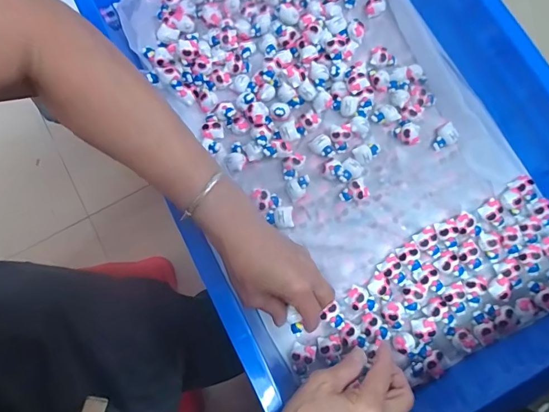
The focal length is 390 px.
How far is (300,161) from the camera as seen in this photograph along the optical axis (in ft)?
1.534

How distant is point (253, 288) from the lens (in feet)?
1.114

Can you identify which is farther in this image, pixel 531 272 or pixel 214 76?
pixel 214 76

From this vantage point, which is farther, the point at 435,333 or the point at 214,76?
the point at 214,76

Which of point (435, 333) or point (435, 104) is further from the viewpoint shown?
point (435, 104)

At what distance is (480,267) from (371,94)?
0.818 ft

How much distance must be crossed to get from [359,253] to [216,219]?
199mm

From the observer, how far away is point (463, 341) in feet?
1.314

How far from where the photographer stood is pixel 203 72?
0.501 metres

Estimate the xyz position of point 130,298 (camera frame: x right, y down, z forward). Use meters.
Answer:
(-0.172, 0.111, 0.481)

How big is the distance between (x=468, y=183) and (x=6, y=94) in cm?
46.0

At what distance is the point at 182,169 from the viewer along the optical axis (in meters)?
0.318

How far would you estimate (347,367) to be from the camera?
33.3 cm

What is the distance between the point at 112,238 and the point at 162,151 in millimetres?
812

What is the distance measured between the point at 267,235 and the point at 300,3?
0.340 metres

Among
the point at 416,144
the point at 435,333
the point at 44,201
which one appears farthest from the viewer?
the point at 44,201

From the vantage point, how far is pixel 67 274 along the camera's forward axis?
18.52 inches

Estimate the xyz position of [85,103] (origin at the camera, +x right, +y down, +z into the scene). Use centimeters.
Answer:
(-13.1, -7.1, 28.3)

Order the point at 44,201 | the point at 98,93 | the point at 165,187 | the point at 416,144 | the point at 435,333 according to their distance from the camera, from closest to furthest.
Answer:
the point at 98,93 < the point at 165,187 < the point at 435,333 < the point at 416,144 < the point at 44,201

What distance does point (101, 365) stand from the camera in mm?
421

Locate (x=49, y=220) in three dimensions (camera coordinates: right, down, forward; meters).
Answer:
(-0.565, 0.036, 1.031)

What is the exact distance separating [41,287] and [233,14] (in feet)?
1.318

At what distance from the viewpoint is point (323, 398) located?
0.976 ft
